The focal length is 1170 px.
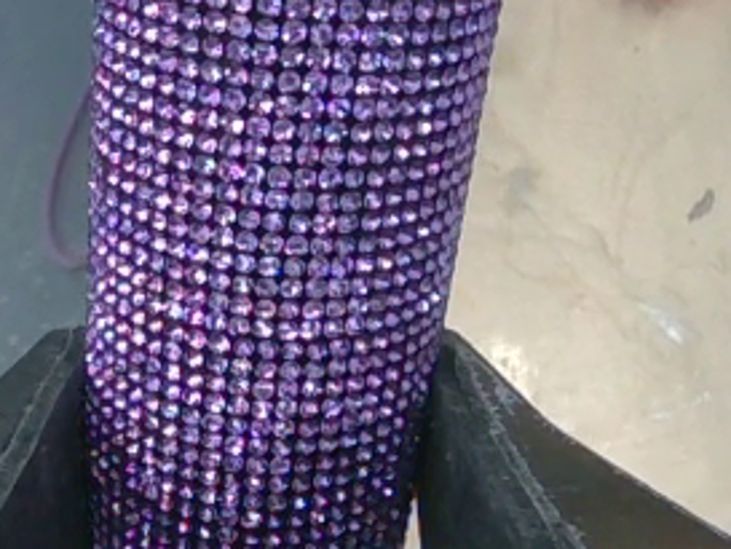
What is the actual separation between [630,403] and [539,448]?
1.103 feet

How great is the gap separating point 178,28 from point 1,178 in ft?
1.950

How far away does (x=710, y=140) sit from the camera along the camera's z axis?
1.546 feet

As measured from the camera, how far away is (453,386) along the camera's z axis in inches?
4.93

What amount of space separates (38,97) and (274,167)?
618mm

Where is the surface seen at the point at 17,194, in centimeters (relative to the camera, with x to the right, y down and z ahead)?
(-19.9, -4.6, 64.7)

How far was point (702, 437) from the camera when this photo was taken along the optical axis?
16.36 inches

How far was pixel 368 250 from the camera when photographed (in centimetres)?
11.0

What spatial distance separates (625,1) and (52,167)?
0.322 m

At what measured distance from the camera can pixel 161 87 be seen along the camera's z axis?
10.2 cm

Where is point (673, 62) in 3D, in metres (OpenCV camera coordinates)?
(0.129, -0.090, 0.498)

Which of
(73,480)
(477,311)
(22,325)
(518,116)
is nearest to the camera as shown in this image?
(73,480)

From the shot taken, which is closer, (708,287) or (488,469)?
(488,469)

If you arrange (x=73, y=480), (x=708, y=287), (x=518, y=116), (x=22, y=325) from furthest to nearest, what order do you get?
(x=22, y=325), (x=518, y=116), (x=708, y=287), (x=73, y=480)

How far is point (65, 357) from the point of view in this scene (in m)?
0.128

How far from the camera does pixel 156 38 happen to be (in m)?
0.101

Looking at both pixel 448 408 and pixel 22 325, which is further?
pixel 22 325

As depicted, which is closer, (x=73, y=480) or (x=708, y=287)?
(x=73, y=480)

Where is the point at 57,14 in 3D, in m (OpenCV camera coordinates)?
(-0.197, -0.166, 0.721)

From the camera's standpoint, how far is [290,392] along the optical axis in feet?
0.371

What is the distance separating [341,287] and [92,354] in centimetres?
3.0

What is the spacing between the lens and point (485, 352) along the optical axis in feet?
1.544
